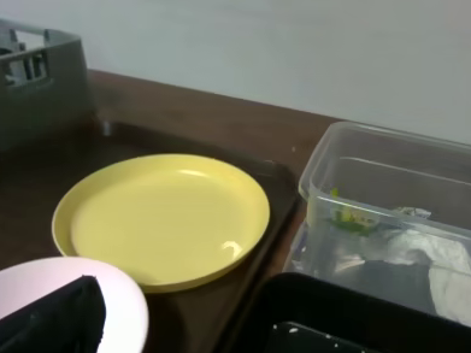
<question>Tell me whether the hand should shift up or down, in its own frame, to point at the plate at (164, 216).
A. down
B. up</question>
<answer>A.</answer>
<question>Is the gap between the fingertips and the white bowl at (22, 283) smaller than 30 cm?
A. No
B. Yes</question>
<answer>B.</answer>
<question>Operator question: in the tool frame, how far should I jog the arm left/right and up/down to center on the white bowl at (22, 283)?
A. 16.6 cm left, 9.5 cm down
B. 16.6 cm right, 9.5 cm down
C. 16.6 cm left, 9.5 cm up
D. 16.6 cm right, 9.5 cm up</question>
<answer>A.</answer>
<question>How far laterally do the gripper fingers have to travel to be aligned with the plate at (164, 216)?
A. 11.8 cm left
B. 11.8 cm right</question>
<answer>A.</answer>
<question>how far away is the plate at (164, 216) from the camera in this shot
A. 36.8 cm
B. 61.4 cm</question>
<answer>A.</answer>
